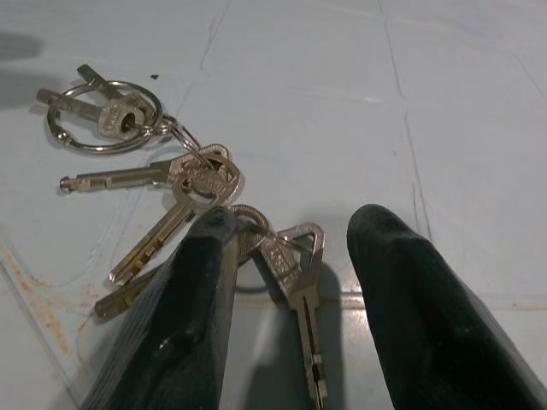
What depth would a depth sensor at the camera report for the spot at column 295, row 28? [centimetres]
21.0 cm
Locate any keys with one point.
column 184, row 180
